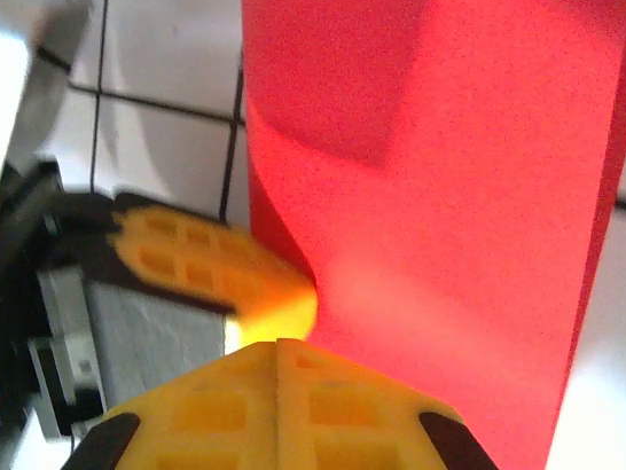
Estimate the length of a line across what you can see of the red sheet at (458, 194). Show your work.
Physical span ≈ 10.3 cm
Edge pixels: (251, 194), (613, 194)
Span in the image = 613 − 251 = 362 px
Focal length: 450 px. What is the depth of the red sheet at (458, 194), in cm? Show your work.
Depth = focal length × physical span ÷ span in the image = 450 × 10.3 ÷ 362 = 12.8 cm
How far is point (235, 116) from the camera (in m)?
0.17
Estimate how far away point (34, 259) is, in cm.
11.6
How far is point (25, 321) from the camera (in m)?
0.11
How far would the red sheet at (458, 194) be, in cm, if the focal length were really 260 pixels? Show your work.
Depth = focal length × physical span ÷ span in the image = 260 × 10.3 ÷ 362 = 7.4 cm
